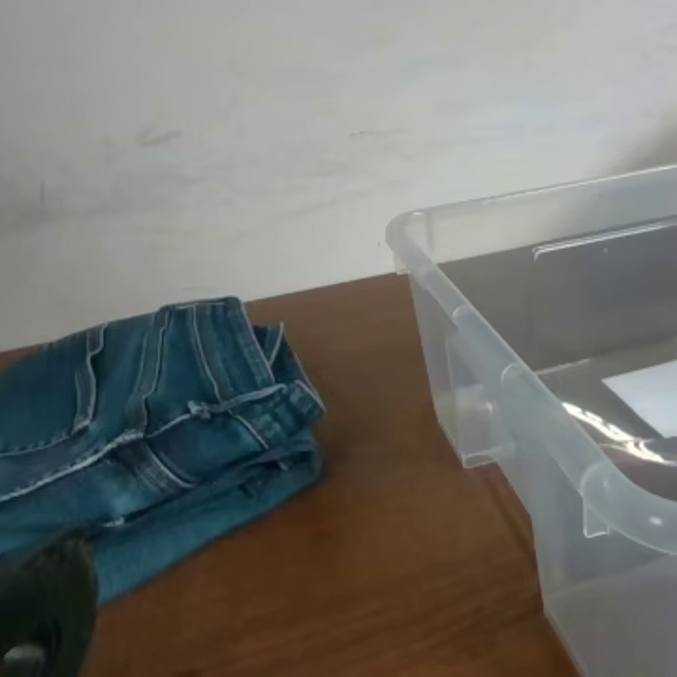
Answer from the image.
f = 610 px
(1) sideways offset the folded blue jeans seen at x=113, y=461 vs gripper
[cm]
Solution: left: 14.2
(2) Going 40 cm along the direction the fingers point: short of the folded blue jeans seen at x=113, y=461 still? True or false?
Solution: false
